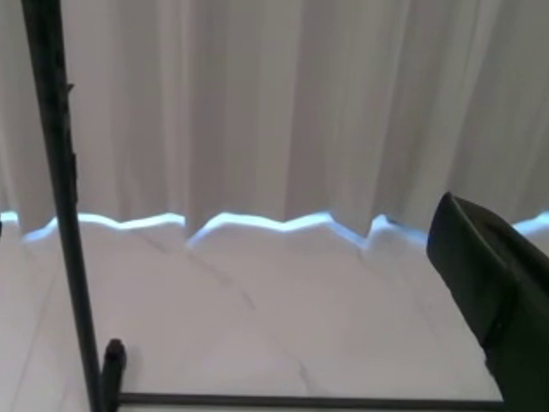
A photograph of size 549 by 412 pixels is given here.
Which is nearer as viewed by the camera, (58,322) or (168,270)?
(58,322)

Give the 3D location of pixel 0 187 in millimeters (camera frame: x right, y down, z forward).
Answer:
(-672, -47, 1298)

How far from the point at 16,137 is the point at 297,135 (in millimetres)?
658

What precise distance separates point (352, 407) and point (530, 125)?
799mm

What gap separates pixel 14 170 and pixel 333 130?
76.4cm

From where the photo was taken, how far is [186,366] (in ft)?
3.444

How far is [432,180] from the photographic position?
4.667 ft

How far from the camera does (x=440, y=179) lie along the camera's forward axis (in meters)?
1.410

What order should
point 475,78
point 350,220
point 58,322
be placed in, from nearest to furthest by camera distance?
point 58,322, point 475,78, point 350,220

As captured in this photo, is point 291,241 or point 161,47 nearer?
point 161,47

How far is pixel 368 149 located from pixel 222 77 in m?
0.377

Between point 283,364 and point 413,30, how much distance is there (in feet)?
2.413

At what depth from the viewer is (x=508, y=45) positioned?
4.253ft

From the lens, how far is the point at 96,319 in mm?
1127

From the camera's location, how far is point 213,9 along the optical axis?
3.890 ft

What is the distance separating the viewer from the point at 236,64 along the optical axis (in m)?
1.261

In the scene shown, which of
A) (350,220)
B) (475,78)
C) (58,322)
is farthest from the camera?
(350,220)

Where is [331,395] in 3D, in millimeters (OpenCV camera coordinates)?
(100, 342, 1030)

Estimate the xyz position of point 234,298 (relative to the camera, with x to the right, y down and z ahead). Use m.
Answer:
(-0.088, 0.204, 1.229)

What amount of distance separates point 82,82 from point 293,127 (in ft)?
1.616

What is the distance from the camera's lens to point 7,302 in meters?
1.138

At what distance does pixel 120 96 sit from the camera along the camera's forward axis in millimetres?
1251

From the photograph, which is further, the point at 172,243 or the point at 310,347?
the point at 172,243
